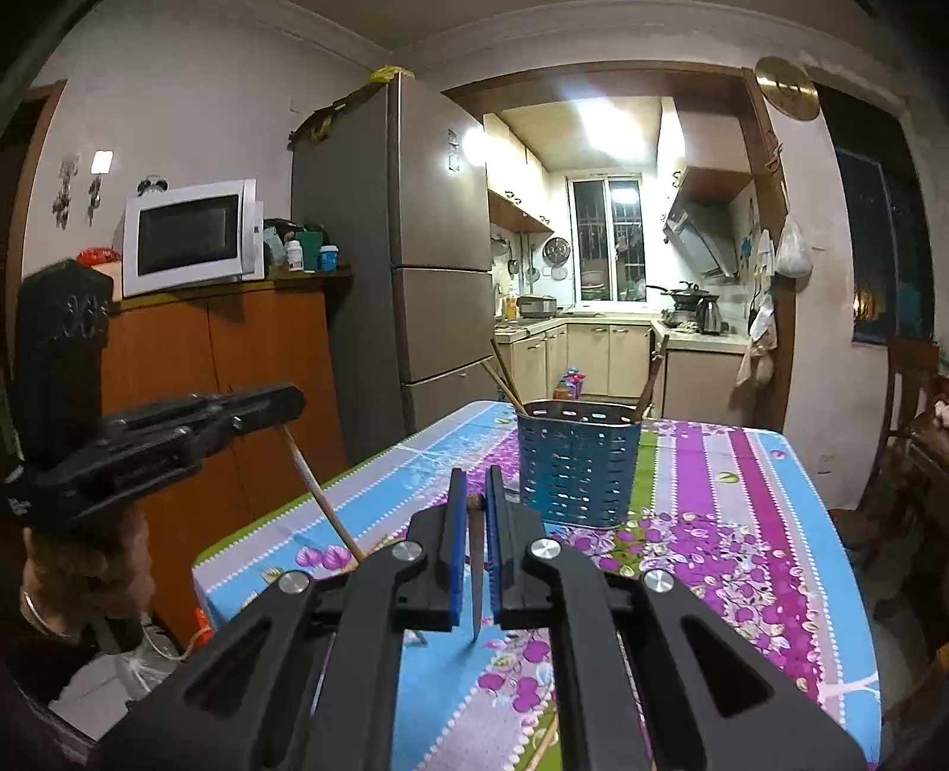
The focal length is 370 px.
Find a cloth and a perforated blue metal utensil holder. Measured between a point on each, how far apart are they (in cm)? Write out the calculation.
Cloth: at (726, 509), depth ≈ 40.2 cm
Perforated blue metal utensil holder: at (578, 448), depth ≈ 40.0 cm
Offset across the image ≈ 25.5 cm
Depth offset = 40.2 - 40.0 = 0.2 cm
Distance = √(offset across the image² + depth offset²) = √(25.5² + 0.2²) = 25.5 cm
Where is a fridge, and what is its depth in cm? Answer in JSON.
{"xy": [393, 188], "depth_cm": 95.1}
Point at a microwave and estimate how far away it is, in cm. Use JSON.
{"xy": [199, 233], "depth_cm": 60.6}
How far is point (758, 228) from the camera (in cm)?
129.2
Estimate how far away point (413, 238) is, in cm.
102.3
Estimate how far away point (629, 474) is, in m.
0.40
